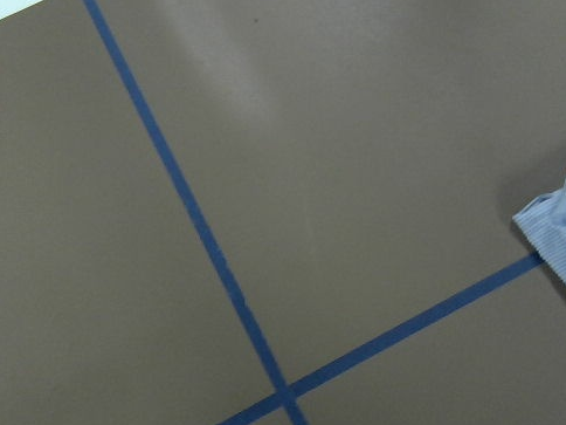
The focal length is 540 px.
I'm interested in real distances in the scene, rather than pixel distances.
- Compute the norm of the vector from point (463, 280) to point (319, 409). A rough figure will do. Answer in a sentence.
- The segment joining point (463, 280) and point (319, 409) has a length of 5in.
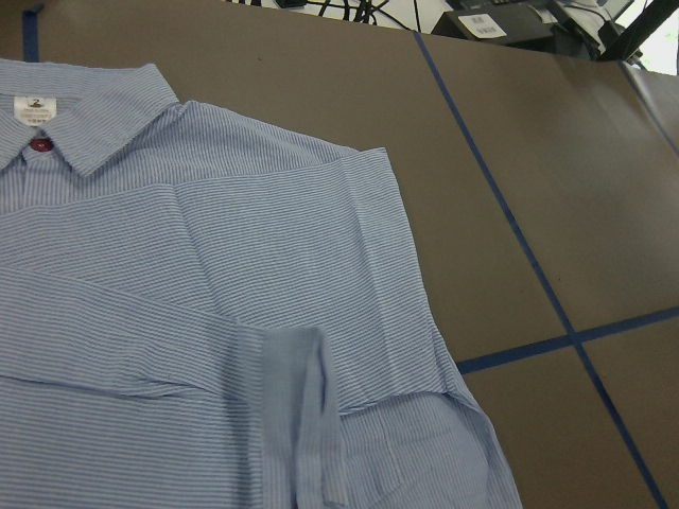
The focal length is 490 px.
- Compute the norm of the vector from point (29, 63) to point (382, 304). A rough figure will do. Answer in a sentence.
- The segment joining point (29, 63) and point (382, 304) has a length of 13in.
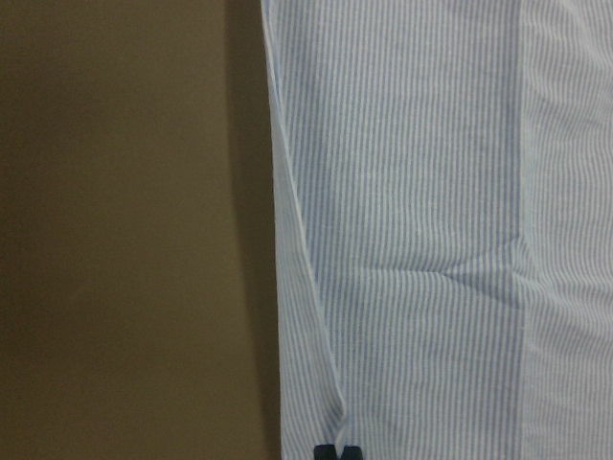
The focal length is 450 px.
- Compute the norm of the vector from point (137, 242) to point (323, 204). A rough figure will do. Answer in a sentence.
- The segment joining point (137, 242) and point (323, 204) has a length of 3in.
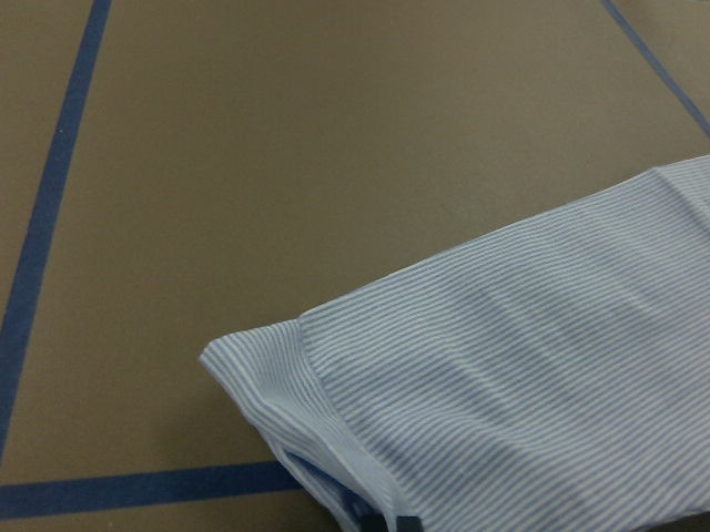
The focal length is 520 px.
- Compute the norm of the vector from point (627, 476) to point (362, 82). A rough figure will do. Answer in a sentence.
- The segment joining point (627, 476) and point (362, 82) has a length of 9in.
